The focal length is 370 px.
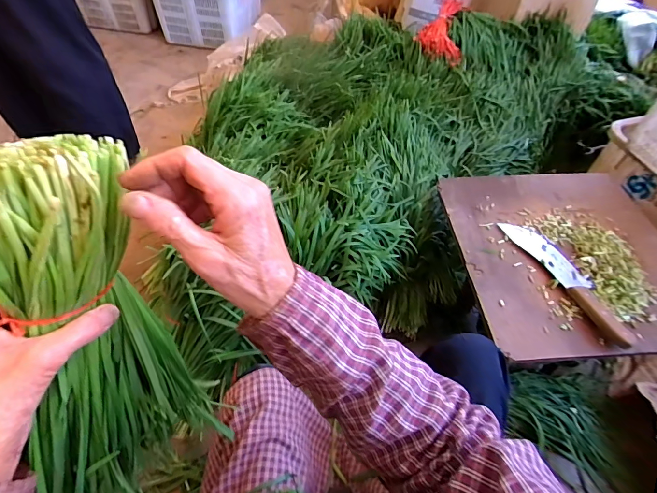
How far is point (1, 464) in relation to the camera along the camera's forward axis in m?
0.233

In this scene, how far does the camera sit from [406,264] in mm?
845

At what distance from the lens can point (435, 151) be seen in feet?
3.379

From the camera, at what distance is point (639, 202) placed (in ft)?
2.945

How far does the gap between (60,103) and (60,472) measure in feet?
3.922

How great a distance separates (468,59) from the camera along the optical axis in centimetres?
116.3

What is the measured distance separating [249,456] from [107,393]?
27.6cm

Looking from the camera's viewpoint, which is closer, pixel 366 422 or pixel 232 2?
pixel 366 422

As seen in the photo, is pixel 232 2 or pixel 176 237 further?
pixel 232 2

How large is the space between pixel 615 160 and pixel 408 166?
59.8 cm

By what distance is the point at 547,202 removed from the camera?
81.3cm

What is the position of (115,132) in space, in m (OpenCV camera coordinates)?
(-0.712, -0.381, 1.245)

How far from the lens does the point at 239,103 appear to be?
1.034 meters

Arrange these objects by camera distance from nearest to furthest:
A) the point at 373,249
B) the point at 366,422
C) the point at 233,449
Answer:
1. the point at 366,422
2. the point at 233,449
3. the point at 373,249

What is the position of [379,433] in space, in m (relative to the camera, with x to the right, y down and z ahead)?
(0.042, 0.152, 0.305)

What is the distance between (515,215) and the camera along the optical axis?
0.786m

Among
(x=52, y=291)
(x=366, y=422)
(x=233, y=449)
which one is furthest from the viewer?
(x=233, y=449)

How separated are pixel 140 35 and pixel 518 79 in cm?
192.7

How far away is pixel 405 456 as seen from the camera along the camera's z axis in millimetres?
315

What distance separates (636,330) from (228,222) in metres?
0.713

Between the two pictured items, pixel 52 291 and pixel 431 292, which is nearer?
pixel 52 291

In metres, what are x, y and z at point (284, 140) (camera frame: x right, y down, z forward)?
(-0.113, -0.273, 0.962)

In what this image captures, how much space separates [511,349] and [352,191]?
0.406 meters
